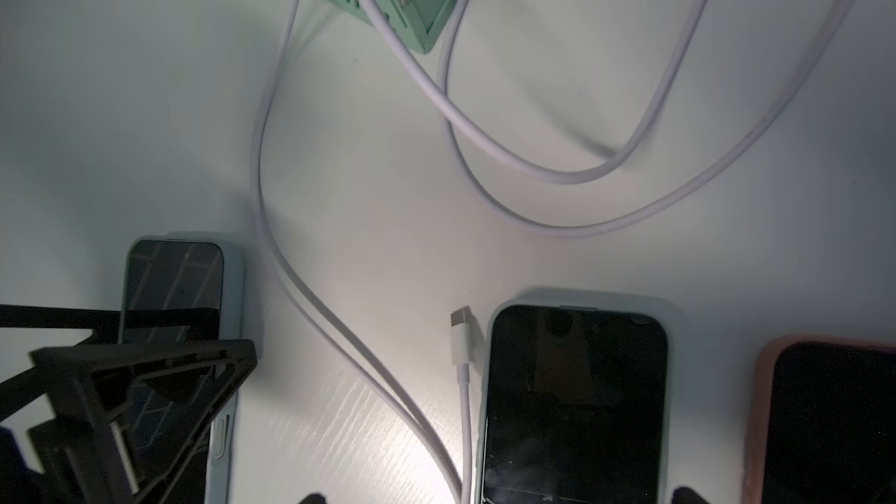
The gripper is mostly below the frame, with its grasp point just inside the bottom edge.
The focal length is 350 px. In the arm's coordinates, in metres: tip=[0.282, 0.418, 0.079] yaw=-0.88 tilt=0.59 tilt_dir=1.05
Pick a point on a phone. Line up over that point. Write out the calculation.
Phone: pixel (570, 495)
Where the gripper would land: (521, 441)
Error right in the image ≈ 0.020 m
Error up in the image ≈ -0.019 m
Image right, in the arm's axes = (cos(yaw), sin(yaw)) = (cos(-0.88), sin(-0.88)) = (0.637, -0.771)
Image up, in the arm's axes = (-sin(yaw), cos(yaw)) = (0.771, 0.637)
Move = error right · image right + error up · image up = 0.020 · (0.637, -0.771) + (-0.019) · (0.771, 0.637) = (-0.002, -0.028) m
Target = tip + move = (0.282, 0.418) + (-0.002, -0.028) = (0.280, 0.390) m
Length of the move = √((-0.002)² + (-0.028)²) = 0.028 m
Lined up to begin with (within 0.02 m)? 0.028 ≥ 0.02, so no
